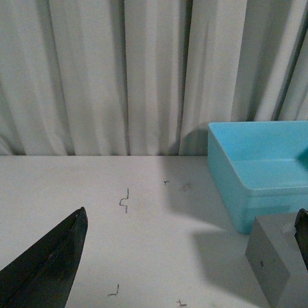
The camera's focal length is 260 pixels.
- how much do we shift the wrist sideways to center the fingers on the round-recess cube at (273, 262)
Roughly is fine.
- Laterally, the round-recess cube at (273, 262) lies away from the gripper tips by 128mm right.
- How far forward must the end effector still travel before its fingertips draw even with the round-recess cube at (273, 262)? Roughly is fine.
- The fingertips would draw even with the round-recess cube at (273, 262) after a forward move of 129mm.
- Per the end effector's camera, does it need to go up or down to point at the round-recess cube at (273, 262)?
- Per the wrist feed, pointing the jaws at the round-recess cube at (273, 262) needs a move down.
